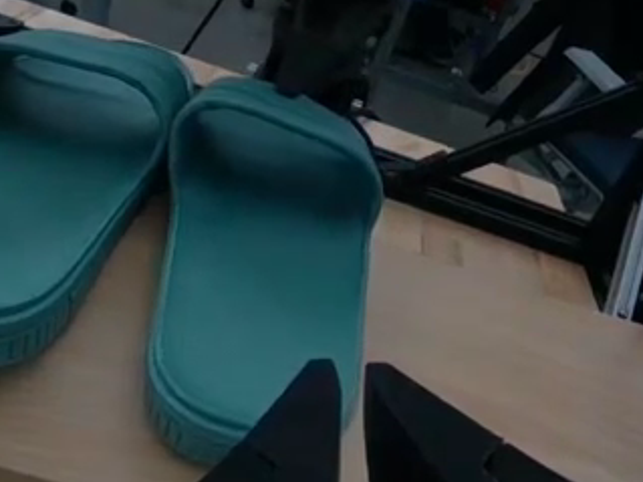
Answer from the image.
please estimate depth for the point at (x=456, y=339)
322 mm

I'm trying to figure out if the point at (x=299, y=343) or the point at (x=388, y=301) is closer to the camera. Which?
The point at (x=299, y=343)

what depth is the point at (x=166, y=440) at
219 mm

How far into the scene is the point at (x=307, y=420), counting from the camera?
80 mm

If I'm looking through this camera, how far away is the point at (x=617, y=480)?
278 mm

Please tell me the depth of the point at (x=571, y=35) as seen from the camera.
2311 mm

